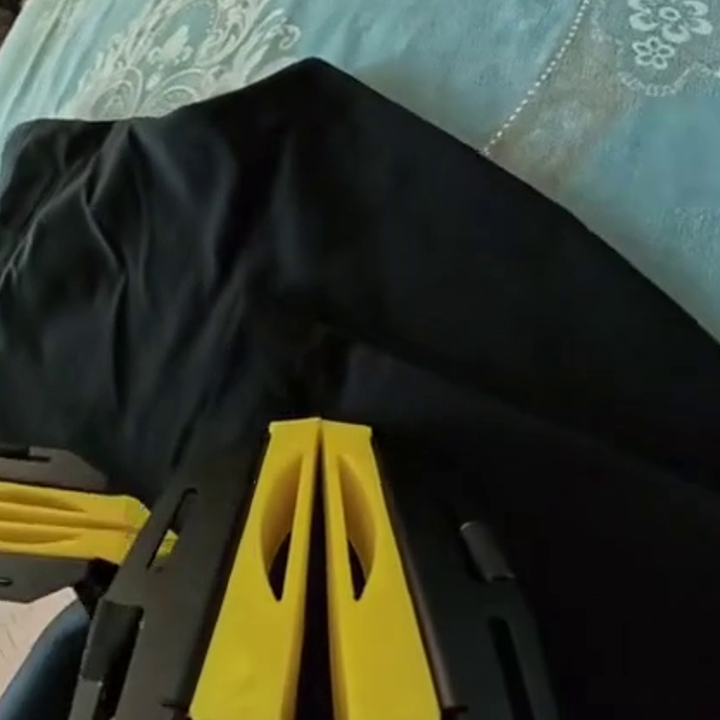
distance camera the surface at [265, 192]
Looks like 27.2 cm.

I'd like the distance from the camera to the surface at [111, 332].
About 32.5 cm.

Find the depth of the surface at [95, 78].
It's about 46.7 cm away.

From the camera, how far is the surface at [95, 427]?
Maybe 31.2 cm.

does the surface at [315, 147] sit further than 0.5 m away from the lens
nope

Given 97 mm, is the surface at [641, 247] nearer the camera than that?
nope

